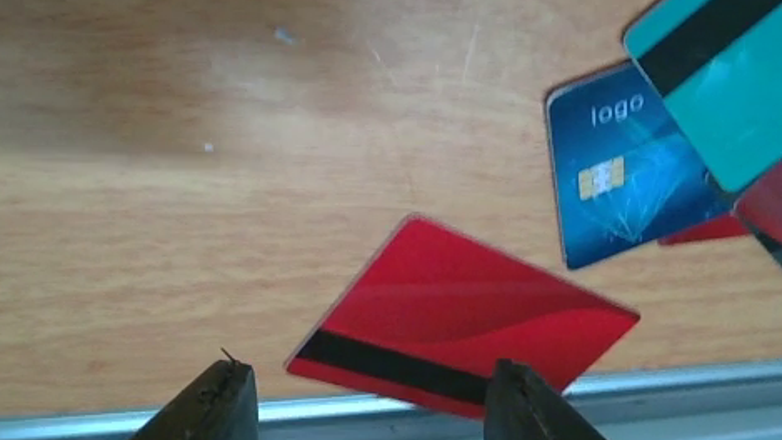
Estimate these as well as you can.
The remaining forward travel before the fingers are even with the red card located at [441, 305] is 5.5 centimetres.
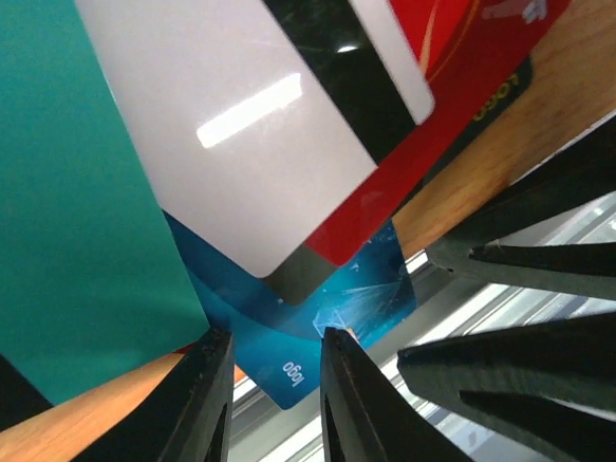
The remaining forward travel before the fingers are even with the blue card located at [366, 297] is 2.2 centimetres.
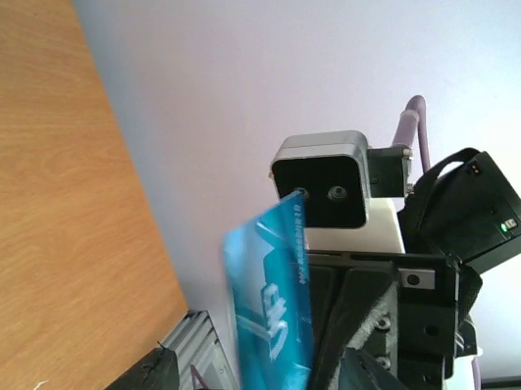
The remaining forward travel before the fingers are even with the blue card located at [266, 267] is 1.6 centimetres.
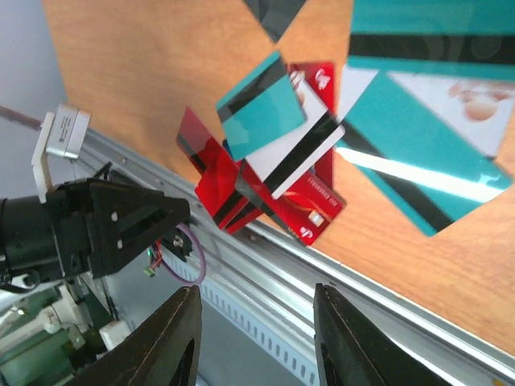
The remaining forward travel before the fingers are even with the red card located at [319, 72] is 13.7 centimetres.
